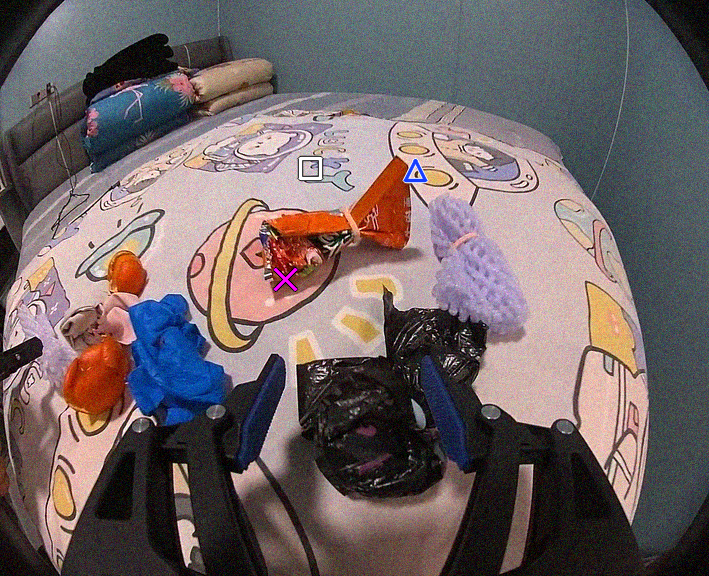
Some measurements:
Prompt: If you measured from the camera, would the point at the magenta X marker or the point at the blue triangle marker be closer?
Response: point at the magenta X marker

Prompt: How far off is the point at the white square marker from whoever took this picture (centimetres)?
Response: 36

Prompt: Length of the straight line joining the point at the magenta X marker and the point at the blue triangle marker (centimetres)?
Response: 23

